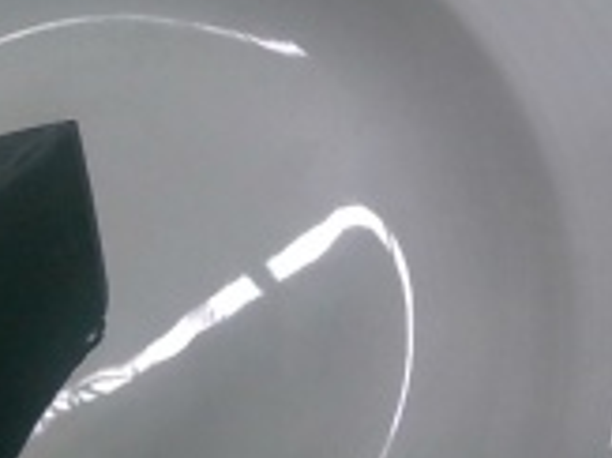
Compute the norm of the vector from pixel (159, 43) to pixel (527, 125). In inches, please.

~2.8in

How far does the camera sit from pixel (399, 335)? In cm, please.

Its depth is about 14.2cm.

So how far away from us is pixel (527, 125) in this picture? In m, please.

0.132m.

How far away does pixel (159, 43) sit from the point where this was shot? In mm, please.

Looks like 160mm.

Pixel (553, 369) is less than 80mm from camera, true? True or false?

False

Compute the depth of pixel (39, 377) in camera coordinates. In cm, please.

It's 8.1cm away.

